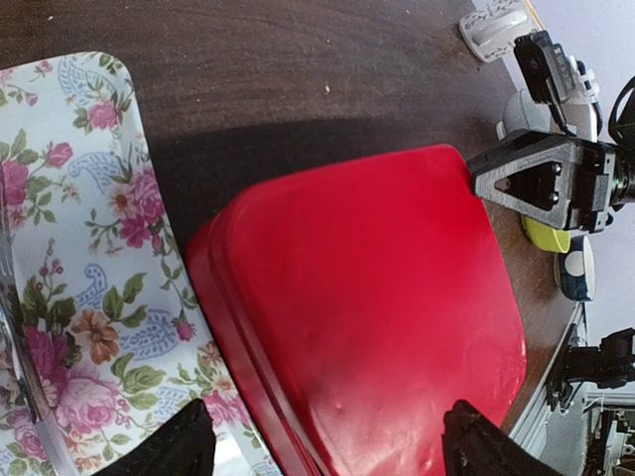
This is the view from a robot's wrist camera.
[INFO] estimated 3D distance, the red box at (367,307) to the floral tray at (89,248): 0.13 m
[INFO] shallower of pixel (479,273) and the red box at (367,307): the red box at (367,307)
[INFO] the floral tray at (89,248) depth value: 0.13 m
[INFO] viewer distance to pixel (469,323): 0.17 m
[INFO] pixel (475,172) or pixel (527,127) farther away: pixel (527,127)
[INFO] sensor-to-pixel (345,365) distance: 0.12 m
[INFO] pixel (386,384) z distance from camera: 0.13 m
